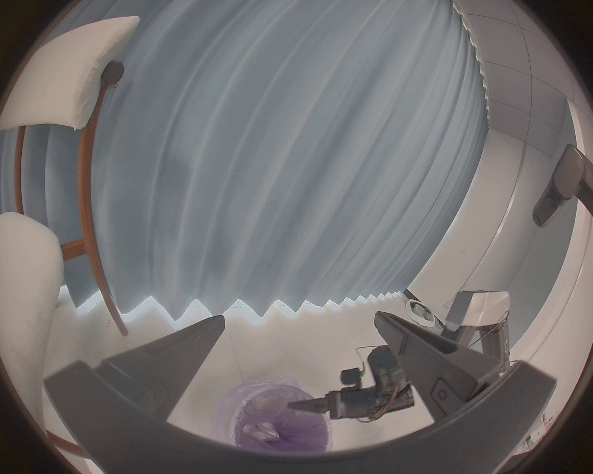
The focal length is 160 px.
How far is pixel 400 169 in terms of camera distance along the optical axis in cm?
60.5

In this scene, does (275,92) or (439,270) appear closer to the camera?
(275,92)

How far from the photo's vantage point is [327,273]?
874 millimetres

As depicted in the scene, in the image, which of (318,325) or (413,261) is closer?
(318,325)

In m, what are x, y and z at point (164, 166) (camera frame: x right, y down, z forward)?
(-0.341, -0.185, 0.315)

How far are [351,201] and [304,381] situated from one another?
0.77 meters

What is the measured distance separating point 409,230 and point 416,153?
0.54 metres

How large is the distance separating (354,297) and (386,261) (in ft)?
1.26

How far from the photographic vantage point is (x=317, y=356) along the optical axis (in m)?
0.65

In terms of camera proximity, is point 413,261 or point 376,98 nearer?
point 376,98

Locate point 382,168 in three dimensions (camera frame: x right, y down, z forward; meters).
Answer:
(0.339, -0.278, 0.562)

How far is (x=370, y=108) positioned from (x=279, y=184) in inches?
15.23

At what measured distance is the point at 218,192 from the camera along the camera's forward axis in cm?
42.3

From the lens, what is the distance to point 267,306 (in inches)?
27.29

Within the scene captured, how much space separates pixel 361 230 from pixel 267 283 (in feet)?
1.62

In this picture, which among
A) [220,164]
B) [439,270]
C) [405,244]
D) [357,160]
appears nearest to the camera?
[220,164]

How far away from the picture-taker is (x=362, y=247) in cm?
80.1

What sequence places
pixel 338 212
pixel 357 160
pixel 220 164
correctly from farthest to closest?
pixel 338 212 > pixel 357 160 > pixel 220 164

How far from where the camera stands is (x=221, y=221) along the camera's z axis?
46.0cm

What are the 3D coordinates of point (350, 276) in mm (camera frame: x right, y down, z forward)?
(331, 243, 951)

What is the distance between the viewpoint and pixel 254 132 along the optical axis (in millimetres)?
361

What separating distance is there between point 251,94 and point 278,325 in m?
0.90

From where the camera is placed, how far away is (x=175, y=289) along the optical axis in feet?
1.33
